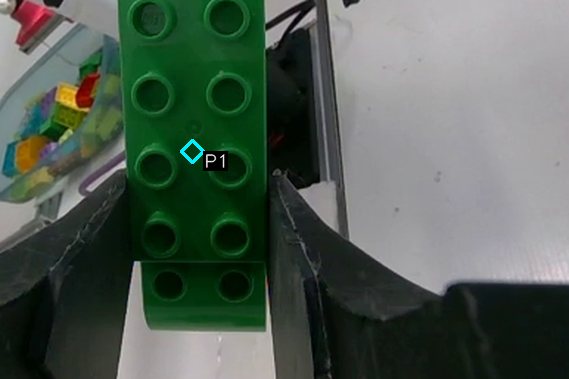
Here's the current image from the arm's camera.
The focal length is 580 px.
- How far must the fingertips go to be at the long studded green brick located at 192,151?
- 2.5 cm.
